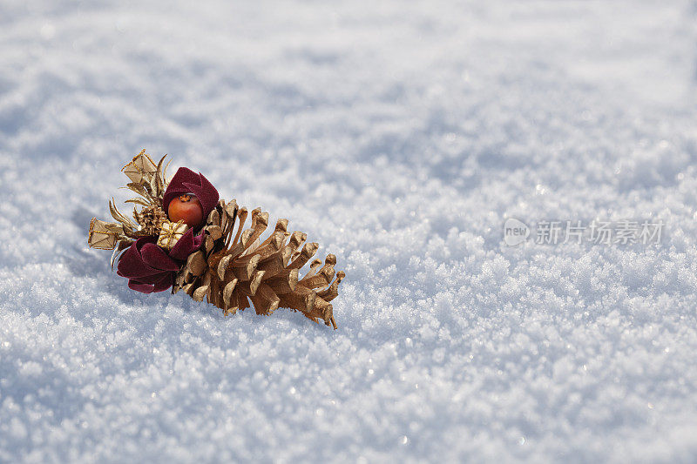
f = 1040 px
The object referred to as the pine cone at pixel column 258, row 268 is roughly 7.3 cm long.
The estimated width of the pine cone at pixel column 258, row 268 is 4.9 cm.
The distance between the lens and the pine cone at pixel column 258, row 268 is 50.8 cm.
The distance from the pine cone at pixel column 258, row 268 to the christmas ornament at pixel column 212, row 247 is 2.5 cm.
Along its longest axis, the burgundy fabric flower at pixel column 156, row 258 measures 6.4 cm.
